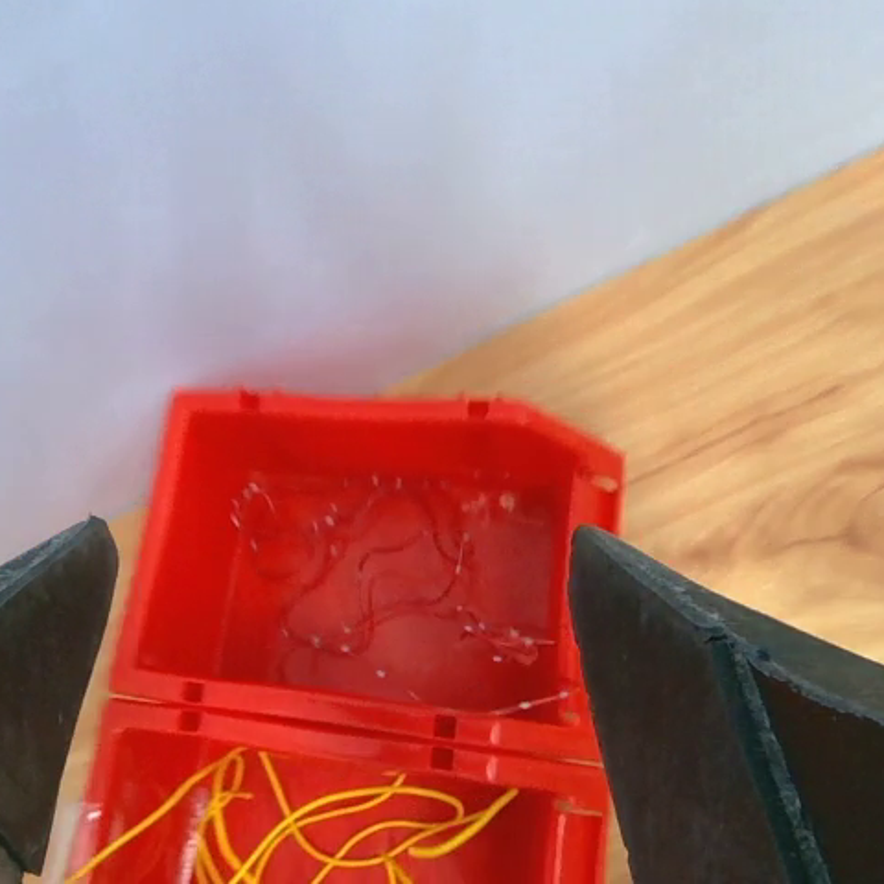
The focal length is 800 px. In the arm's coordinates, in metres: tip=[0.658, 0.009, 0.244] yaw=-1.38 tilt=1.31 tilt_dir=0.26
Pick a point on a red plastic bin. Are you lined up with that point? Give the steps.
Red plastic bin: pixel (348, 599)
Going straight down, the gripper lands at: (464, 683)
Offset right in the image ≈ -0.049 m
Offset up in the image ≈ 0.037 m
Image right, in the arm's axes = (cos(yaw), sin(yaw)) = (cos(-1.38), sin(-1.38)) = (0.190, -0.982)
Image up, in the arm's axes = (-sin(yaw), cos(yaw)) = (0.982, 0.190)
Move = offset right · image right + offset up · image up = -0.049 · (0.190, -0.982) + 0.037 · (0.982, 0.190) = (0.027, 0.055) m
New position = tip + move = (0.658, 0.009) + (0.027, 0.055) = (0.685, 0.064) m
Length of the move = √(0.027² + 0.055²) = 0.061 m
Lined up (within 0.02 m)? 0.061 ≥ 0.02, so no
